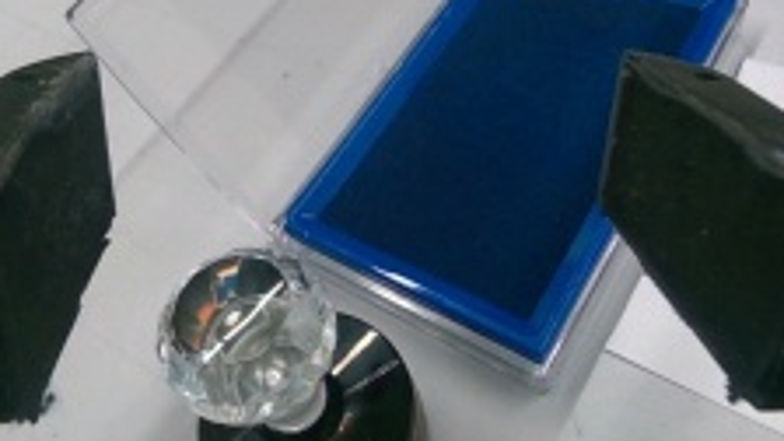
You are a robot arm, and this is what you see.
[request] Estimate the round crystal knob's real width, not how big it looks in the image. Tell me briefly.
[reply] Measured across, the round crystal knob comes to 3.3 cm.
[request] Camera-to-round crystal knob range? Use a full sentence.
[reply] The distance from the camera to the round crystal knob is 14.0 cm.
